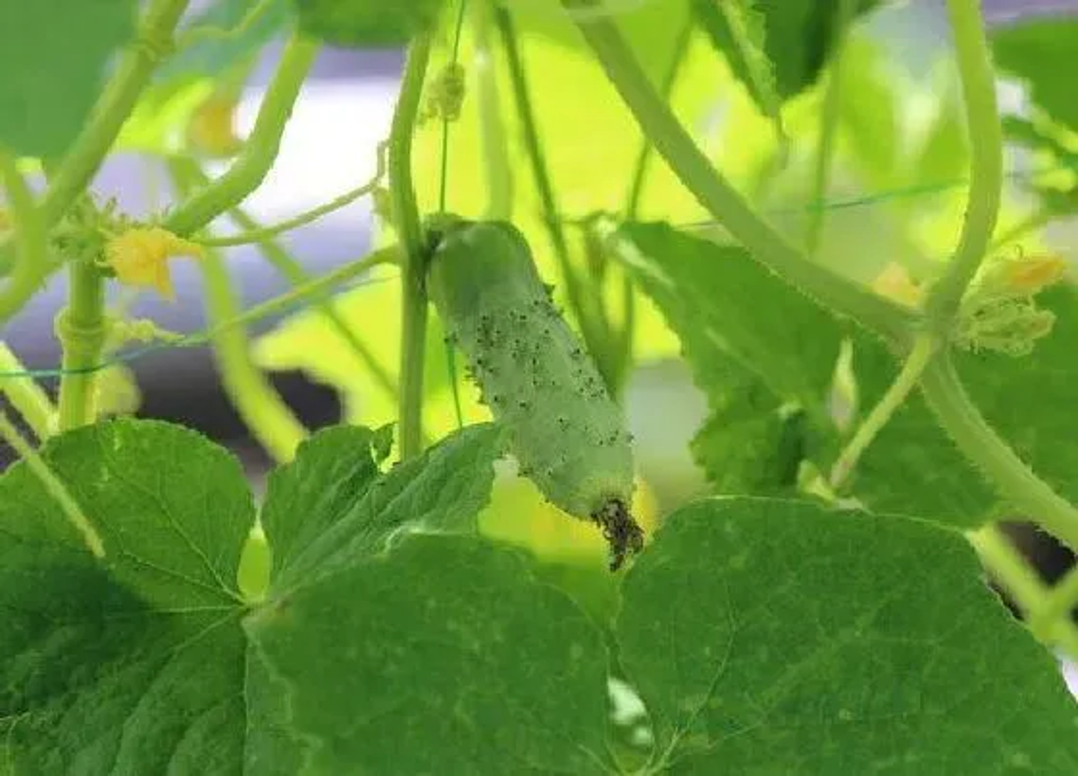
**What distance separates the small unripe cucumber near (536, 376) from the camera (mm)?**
701

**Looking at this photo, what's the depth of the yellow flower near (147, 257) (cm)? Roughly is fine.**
68

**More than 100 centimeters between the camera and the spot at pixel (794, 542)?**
No

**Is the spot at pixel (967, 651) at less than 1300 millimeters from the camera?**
Yes

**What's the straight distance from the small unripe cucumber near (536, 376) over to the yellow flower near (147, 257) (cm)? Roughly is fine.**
11

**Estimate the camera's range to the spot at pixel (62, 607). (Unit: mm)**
697

